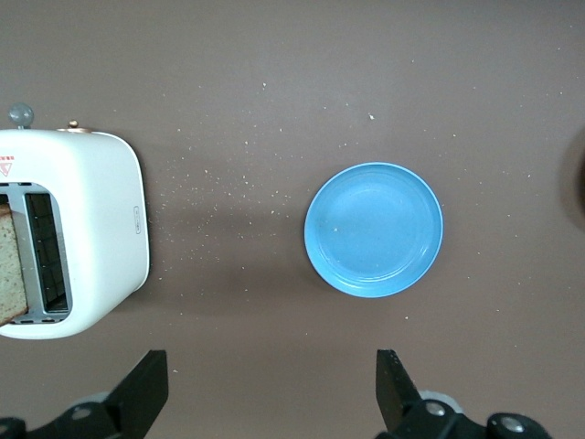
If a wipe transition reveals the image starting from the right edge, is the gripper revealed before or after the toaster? Before.
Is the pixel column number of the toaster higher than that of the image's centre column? No.
